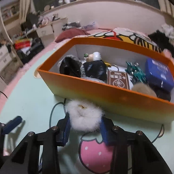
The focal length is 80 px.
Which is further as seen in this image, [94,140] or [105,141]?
[94,140]

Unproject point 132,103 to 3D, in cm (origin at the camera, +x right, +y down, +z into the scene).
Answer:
(5.3, 1.9, 8.4)

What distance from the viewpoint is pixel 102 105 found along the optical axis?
0.115 metres

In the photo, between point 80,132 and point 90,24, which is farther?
point 90,24

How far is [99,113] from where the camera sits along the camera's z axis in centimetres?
10.5

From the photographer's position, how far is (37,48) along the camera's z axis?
3.891 feet

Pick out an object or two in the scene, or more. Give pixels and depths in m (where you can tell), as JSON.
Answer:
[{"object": "white fluffy scrunchie", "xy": [84, 115], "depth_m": 0.105}, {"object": "printed strawberry", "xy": [95, 153], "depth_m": 0.088}, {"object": "small gold charm", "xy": [82, 106], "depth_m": 0.111}, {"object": "orange box", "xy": [111, 96], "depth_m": 0.089}, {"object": "brown card", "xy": [118, 79], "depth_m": 0.136}, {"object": "blue tin", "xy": [158, 72]}]

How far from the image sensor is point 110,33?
24.3 cm

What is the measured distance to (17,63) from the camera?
4.095 feet

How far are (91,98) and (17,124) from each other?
152 mm

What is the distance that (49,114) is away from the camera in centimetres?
13.2

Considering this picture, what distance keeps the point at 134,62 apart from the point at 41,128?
0.764 ft

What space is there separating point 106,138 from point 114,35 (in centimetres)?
29.0

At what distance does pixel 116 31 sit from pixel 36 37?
1.545 meters

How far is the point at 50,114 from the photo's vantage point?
0.432 feet

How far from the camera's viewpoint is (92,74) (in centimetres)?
14.3

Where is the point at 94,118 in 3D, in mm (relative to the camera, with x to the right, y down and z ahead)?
(9, 41, 100)

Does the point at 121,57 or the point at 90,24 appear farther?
the point at 90,24
